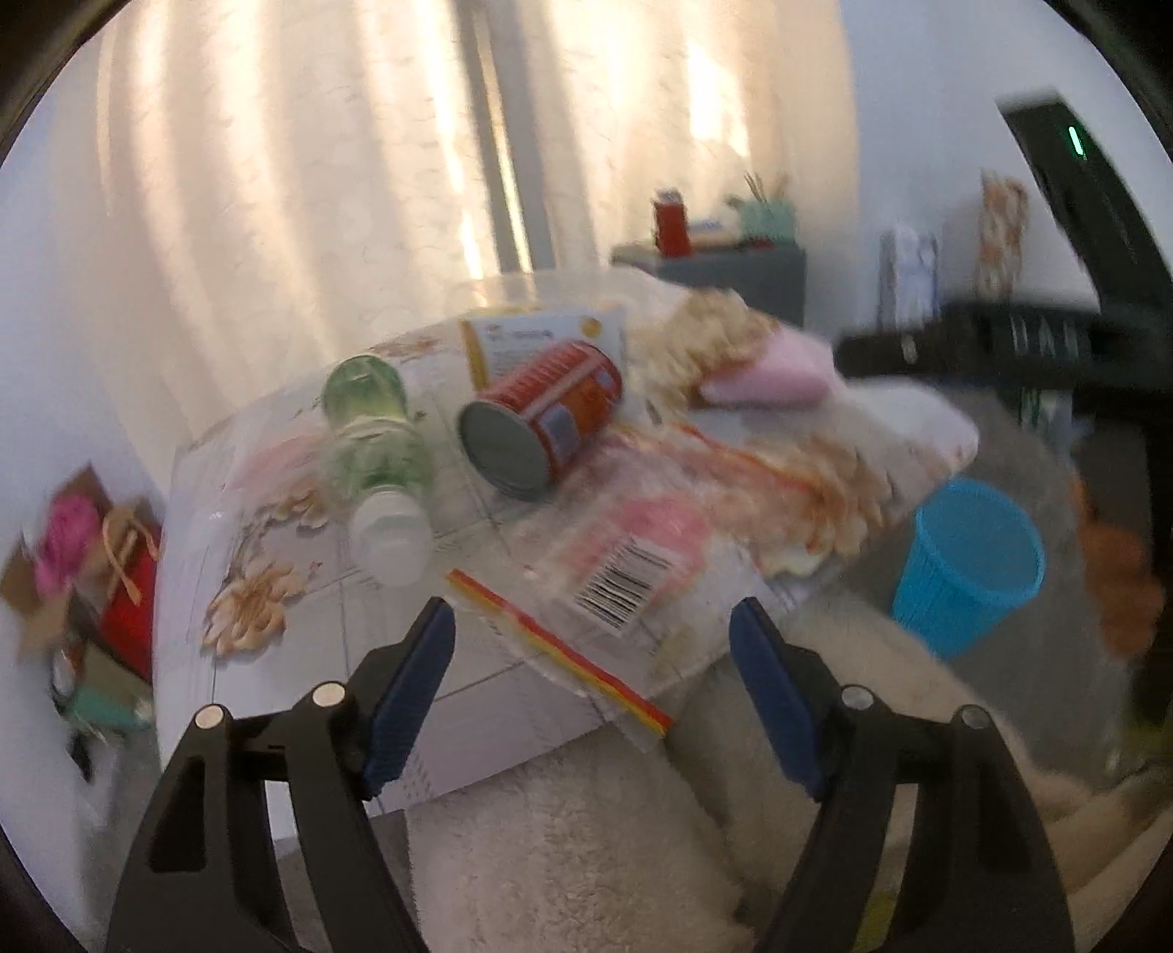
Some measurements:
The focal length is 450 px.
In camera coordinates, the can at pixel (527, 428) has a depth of 21.9 cm.
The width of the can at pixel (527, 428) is 5.8 cm.
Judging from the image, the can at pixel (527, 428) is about 10.3 cm long.
